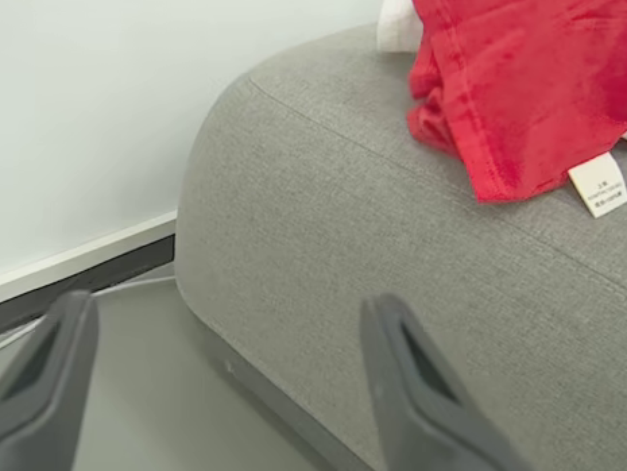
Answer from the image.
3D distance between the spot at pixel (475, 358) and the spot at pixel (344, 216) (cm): 11.6
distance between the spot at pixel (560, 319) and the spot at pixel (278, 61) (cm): 27.8
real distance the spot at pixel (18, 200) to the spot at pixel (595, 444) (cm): 48.5
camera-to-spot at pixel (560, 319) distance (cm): 36.1
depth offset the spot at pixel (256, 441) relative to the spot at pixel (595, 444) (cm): 22.5
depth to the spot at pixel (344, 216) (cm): 42.6
